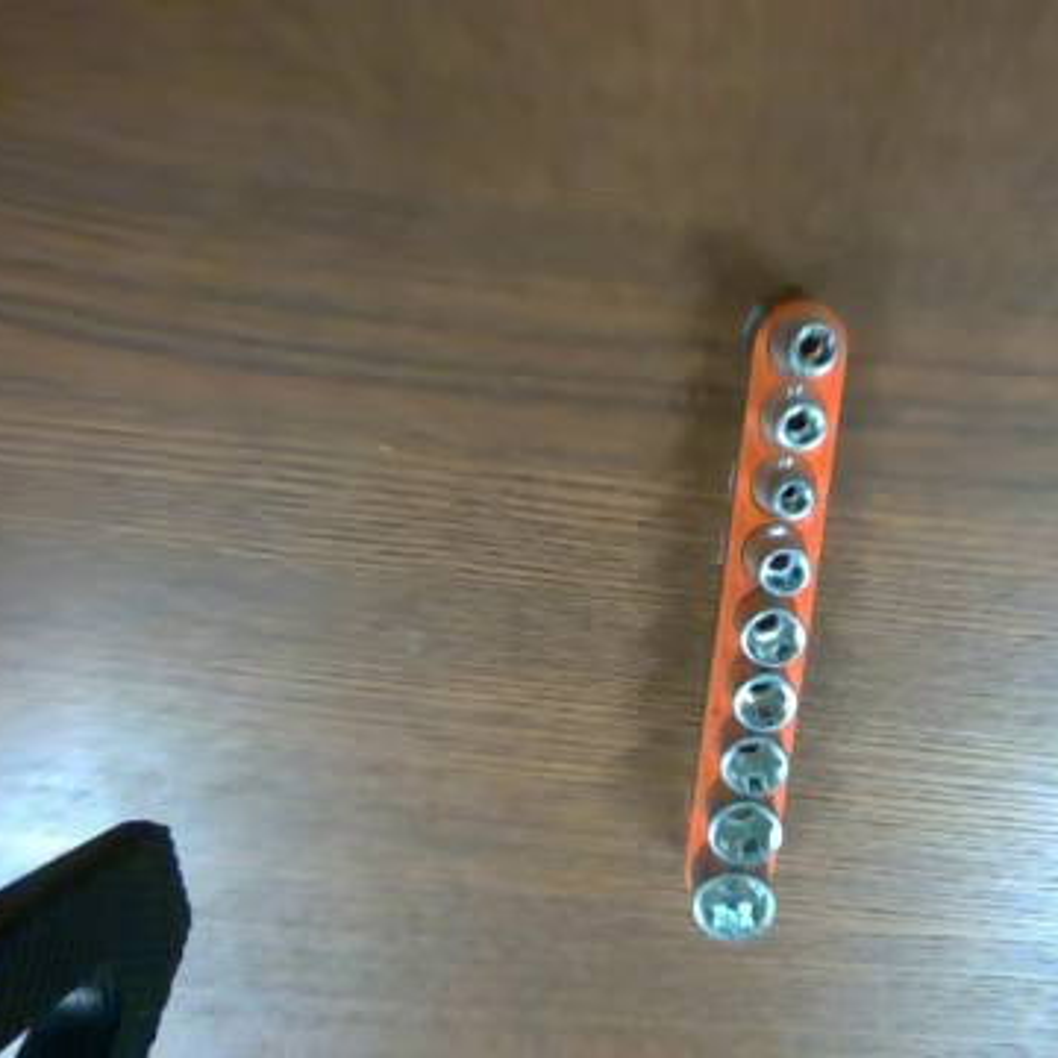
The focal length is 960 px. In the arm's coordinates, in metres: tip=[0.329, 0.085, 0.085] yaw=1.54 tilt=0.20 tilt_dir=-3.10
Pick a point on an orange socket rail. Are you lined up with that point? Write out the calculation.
Orange socket rail: pixel (777, 489)
Spot straight below the gripper: (646, 576)
Offset right in the picture ~ 0.022 m
Offset up in the picture ~ 0.022 m
Picture right, in the arm's axes = (cos(yaw), sin(yaw)) = (cos(1.54), sin(1.54)) = (0.031, 1.000)
Picture up, in the arm's axes = (-sin(yaw), cos(yaw)) = (-1.000, 0.031)
Move = offset right * picture right + offset up * picture up = 0.022 * (0.031, 1.000) + 0.022 * (-1.000, 0.031) = (-0.021, 0.023) m
Goal = tip + move = (0.329, 0.085) + (-0.021, 0.023) = (0.308, 0.108) m
Distance to move = sqrt((-0.021)**2 + 0.023**2) = 0.031 m
Lined up (within 0.02 m)? 0.031 >= 0.02, so no
